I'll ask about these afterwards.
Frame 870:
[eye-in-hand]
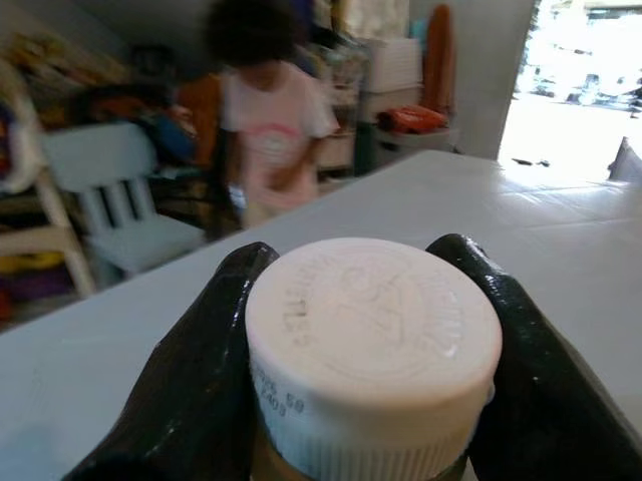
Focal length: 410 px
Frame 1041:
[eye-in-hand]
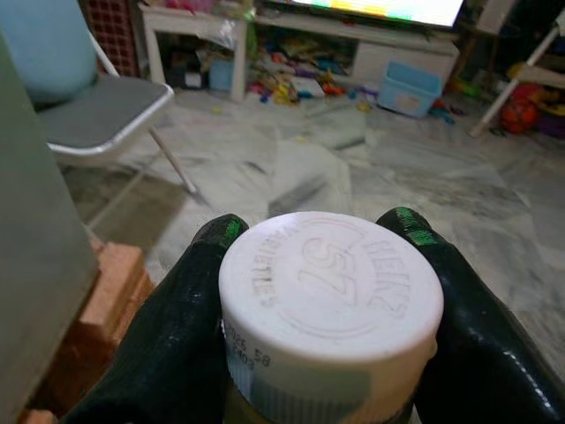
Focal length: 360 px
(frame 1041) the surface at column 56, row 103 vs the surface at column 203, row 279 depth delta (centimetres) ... 81.4
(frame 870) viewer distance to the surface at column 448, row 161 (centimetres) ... 77.2
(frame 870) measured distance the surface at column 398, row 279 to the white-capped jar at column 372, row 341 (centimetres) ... 1.3
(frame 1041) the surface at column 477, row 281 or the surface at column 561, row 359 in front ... surface at column 477, row 281
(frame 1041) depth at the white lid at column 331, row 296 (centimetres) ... 5.9
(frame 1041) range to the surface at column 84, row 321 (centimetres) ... 68.3
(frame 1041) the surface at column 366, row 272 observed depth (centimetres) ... 6.2
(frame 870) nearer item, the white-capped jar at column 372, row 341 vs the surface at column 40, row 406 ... white-capped jar at column 372, row 341
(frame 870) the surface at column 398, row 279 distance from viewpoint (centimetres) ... 6.5
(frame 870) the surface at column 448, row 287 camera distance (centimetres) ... 6.5
